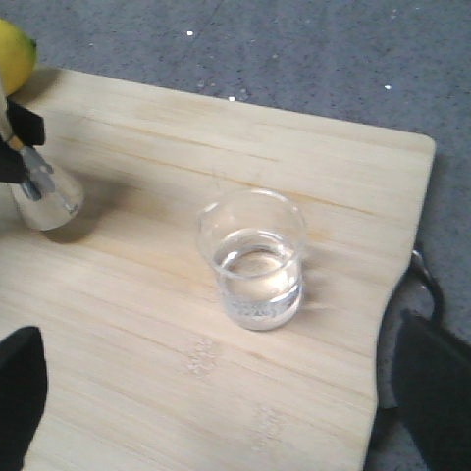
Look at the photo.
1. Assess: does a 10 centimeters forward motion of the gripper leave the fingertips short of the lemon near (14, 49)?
yep
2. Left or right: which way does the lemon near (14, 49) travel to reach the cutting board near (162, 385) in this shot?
right
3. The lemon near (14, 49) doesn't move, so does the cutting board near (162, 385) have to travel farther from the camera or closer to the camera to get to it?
farther
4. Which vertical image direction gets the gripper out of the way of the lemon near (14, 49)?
down
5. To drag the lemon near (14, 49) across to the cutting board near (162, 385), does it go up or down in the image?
down
